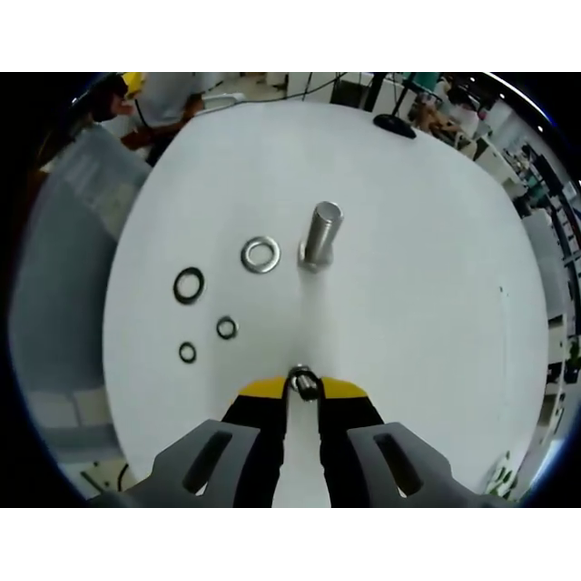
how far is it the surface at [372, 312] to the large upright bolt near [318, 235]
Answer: ~8.5 cm.
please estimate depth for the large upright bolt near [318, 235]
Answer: ~12.5 cm.
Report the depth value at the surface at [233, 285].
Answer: ~16.0 cm.
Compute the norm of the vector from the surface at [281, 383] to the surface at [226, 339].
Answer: ~7.3 cm.
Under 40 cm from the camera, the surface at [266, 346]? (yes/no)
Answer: Yes.
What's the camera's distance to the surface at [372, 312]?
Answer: ~16.2 cm.
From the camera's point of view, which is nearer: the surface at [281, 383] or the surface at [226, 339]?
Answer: The surface at [281, 383].
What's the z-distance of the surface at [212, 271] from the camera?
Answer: ~16.2 cm.
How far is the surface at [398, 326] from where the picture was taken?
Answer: ~16.0 cm.
